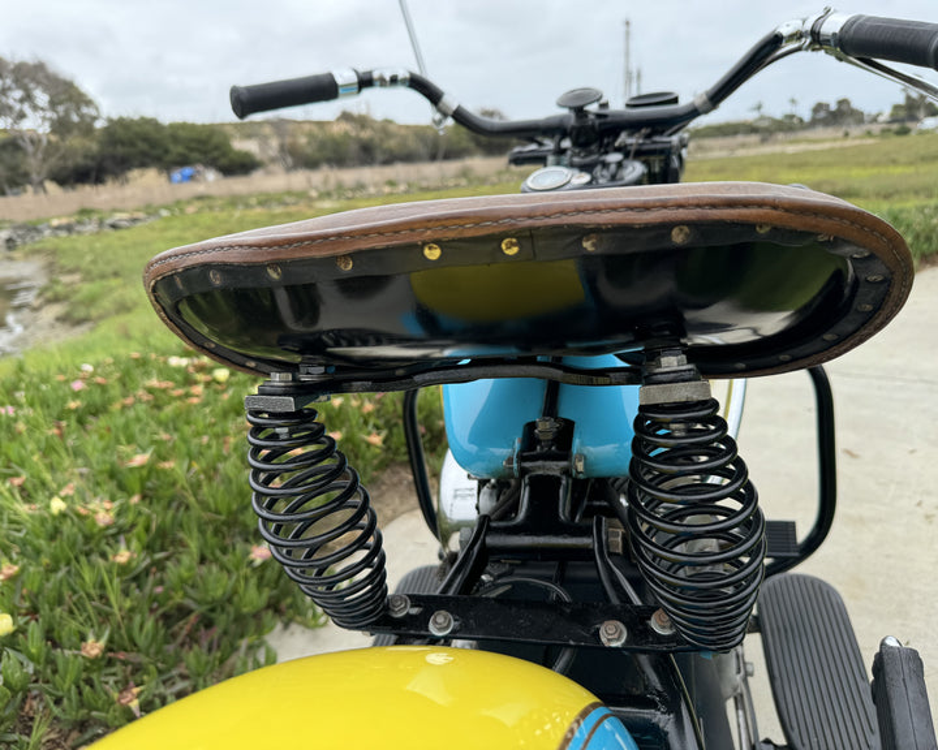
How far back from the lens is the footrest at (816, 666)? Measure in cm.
Maybe 85 cm.
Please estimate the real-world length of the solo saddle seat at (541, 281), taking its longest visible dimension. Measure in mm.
Estimated 385 mm.
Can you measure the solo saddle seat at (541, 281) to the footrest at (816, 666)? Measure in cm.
They're about 53 cm apart.
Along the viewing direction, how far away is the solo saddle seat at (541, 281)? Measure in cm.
Maybe 50 cm.
